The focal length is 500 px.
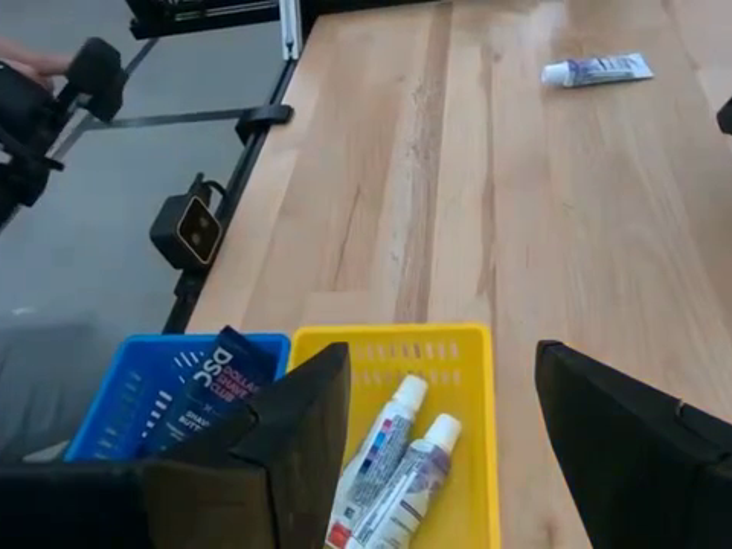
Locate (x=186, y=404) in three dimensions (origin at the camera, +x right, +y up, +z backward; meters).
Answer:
(-0.101, -0.074, -0.286)

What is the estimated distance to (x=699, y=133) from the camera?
39.5 centimetres

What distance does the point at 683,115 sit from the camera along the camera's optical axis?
412 mm

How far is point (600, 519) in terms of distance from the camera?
0.078 meters

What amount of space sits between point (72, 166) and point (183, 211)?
2188mm

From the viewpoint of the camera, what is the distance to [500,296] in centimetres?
34.0

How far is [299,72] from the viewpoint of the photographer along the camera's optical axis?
0.592 meters

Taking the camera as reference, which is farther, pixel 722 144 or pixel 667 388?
pixel 722 144

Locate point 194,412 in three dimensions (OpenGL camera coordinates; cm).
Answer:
(-9.7, -7.9, -28.7)

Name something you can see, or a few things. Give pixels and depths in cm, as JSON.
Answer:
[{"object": "yellow bin", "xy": [471, 359], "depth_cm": 27.8}]

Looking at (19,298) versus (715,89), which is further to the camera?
(19,298)

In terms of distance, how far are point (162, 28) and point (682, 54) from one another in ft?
2.222

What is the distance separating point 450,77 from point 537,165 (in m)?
0.169

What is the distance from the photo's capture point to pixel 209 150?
81.78 inches

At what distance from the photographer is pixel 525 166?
41.4cm

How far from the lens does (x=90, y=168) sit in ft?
7.141

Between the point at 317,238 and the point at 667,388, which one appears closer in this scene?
the point at 667,388

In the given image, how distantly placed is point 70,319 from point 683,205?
757 millimetres
